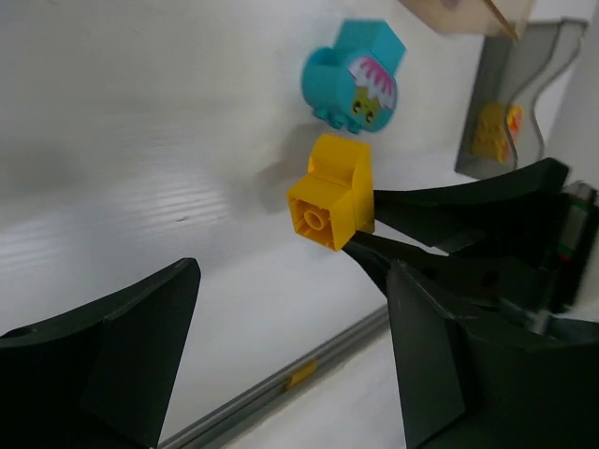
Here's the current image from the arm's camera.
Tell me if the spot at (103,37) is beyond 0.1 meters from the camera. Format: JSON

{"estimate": true}

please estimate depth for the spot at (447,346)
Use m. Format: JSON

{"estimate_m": 0.077}

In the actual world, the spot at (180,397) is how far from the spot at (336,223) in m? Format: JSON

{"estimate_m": 0.171}

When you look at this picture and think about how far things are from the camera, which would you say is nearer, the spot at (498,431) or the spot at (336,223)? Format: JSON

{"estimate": "spot at (498,431)"}

